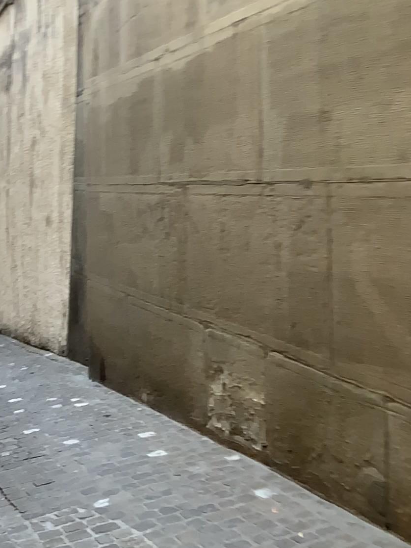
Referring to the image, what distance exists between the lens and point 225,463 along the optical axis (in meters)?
4.44

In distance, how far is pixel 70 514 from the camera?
382cm

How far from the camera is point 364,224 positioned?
132 inches

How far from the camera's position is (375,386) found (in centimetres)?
339

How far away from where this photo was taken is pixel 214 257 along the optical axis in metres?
4.81

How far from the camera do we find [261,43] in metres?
4.03

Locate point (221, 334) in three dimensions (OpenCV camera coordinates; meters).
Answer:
(0.10, 0.37, 4.82)

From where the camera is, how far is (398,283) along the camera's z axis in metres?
3.18

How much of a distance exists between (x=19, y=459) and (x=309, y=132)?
8.59ft

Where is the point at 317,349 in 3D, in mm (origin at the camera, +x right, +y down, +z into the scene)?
(534, 359, 3810)

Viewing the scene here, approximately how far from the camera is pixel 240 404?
4.64m

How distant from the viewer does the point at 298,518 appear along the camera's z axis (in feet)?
11.6

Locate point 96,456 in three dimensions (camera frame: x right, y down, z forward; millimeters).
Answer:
(-650, 1079, 4716)

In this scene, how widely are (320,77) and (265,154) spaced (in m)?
0.64
